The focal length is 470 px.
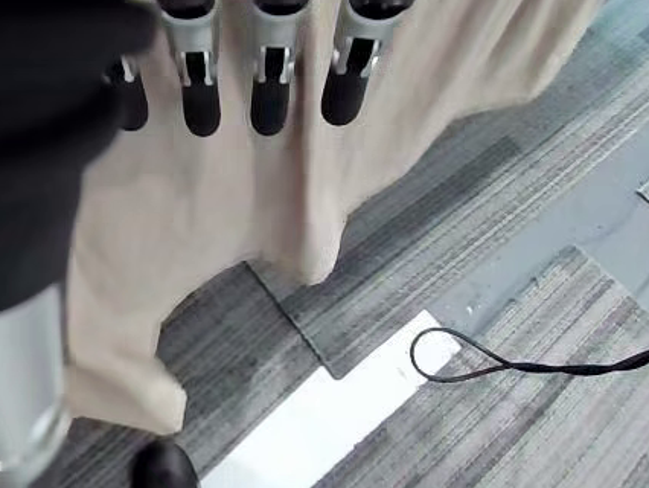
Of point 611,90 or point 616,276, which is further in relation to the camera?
point 611,90

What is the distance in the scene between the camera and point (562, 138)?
813 millimetres

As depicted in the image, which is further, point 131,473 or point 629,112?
point 629,112

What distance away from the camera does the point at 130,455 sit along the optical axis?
0.555 m

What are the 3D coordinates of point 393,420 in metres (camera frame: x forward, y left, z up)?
(0.611, -0.082, -0.215)

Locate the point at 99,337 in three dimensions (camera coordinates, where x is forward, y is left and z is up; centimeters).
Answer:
(28.6, 14.1, -5.9)

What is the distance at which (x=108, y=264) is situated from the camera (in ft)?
0.848

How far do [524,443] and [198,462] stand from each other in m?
0.391

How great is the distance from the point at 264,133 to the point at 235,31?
0.052 m

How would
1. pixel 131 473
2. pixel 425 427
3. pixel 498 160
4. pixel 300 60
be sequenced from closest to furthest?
pixel 300 60, pixel 131 473, pixel 425 427, pixel 498 160

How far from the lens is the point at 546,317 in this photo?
0.687 metres

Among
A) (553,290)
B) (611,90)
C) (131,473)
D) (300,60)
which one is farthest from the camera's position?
(611,90)

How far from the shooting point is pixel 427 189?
0.743 meters

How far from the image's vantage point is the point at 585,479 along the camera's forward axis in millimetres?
616

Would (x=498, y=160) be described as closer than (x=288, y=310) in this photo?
No

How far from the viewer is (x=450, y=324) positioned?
666 mm

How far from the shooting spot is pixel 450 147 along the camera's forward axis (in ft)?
2.560

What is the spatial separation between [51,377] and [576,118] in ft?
2.975

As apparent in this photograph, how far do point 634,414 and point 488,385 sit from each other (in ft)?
0.579

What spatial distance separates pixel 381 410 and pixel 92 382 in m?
0.394

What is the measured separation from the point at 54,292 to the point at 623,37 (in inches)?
42.62

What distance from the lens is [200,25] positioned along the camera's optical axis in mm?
141

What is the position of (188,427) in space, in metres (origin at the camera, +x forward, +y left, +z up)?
(0.574, 0.167, -0.224)
